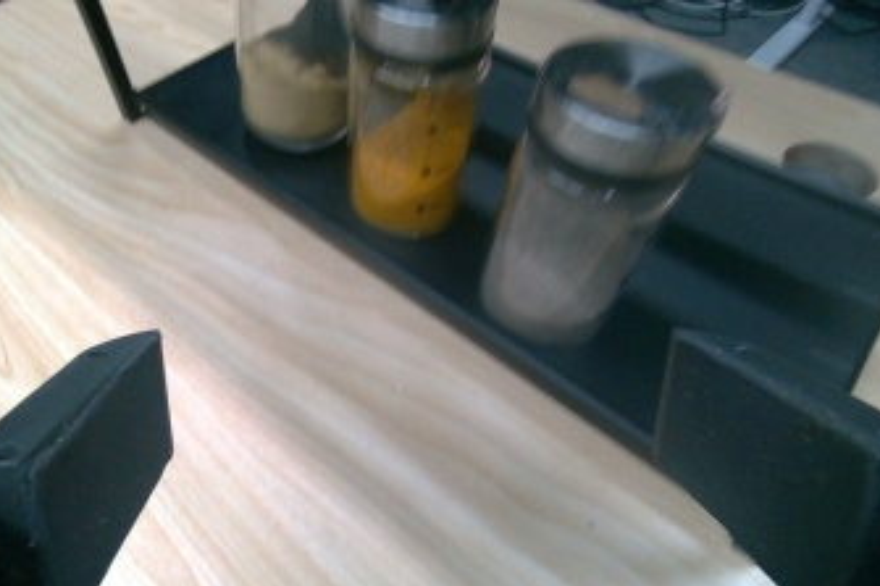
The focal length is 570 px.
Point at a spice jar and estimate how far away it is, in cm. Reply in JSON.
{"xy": [421, 38], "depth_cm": 20.2}
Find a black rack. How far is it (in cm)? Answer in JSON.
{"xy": [773, 269], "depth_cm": 26.9}
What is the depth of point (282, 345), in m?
0.254
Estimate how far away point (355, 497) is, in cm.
20.5
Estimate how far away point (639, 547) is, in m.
0.194
